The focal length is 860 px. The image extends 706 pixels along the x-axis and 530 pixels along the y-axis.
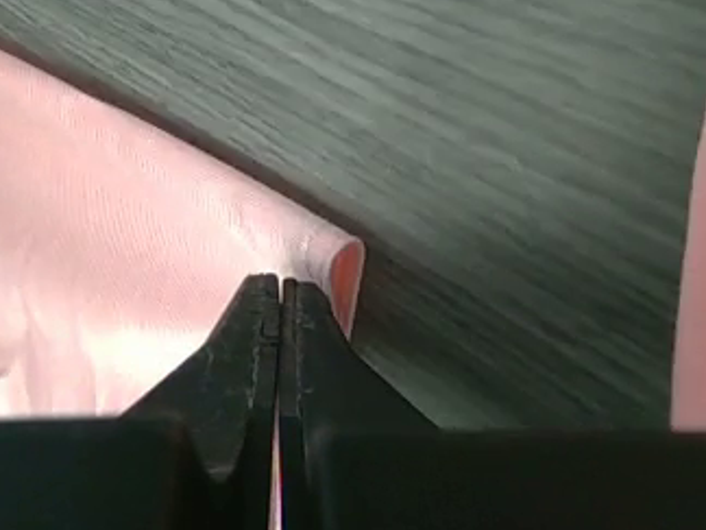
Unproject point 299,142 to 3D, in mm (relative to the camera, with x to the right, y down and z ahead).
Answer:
(-10, -22, 150)

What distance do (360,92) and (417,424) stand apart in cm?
6.7

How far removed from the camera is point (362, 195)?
142mm

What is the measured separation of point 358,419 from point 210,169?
90 millimetres

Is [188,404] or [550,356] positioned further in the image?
[550,356]

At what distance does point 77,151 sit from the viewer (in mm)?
194

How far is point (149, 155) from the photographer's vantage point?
0.576 feet

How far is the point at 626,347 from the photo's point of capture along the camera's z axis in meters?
0.116

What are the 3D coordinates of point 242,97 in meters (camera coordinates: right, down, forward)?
(-0.021, -0.031, 0.157)

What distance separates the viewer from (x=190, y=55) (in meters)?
0.166

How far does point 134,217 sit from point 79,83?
3.9 centimetres

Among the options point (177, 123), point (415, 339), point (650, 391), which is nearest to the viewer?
point (650, 391)

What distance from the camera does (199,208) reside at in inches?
6.56

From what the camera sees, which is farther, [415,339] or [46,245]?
[46,245]

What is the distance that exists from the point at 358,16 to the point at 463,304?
0.159 ft

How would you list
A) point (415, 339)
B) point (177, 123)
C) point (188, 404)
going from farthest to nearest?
point (177, 123) > point (415, 339) > point (188, 404)

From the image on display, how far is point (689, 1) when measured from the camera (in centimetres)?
10.0

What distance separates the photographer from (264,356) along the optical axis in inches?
4.18

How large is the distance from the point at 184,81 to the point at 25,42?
0.221ft

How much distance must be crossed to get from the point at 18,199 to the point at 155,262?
0.201ft

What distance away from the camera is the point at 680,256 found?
0.355ft

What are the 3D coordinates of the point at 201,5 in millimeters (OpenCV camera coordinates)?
(-29, -50, 160)

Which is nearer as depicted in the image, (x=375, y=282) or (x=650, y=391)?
(x=650, y=391)
